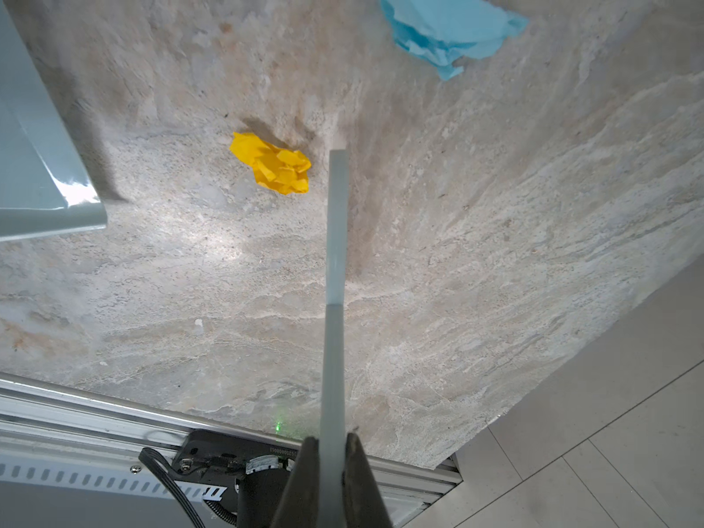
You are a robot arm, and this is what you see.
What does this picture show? It shows a downward view past a gripper onto a stone-patterned surface with crumpled yellow and blue scraps and a glossy pale object at the left edge.
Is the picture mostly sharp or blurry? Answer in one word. Sharp
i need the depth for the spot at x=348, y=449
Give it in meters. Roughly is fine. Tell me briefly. Looks like 0.08 meters.
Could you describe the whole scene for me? A gripper at the bottom points a long, thin grey piece over a beige and grey stone-patterned surface. A crumpled yellow scrap and a crumpled light blue piece lie on it, and part of a glossy pale blue-grey object shows at the left. Along the bottom are a metal rail and black cables, with a tiled floor at the lower right.
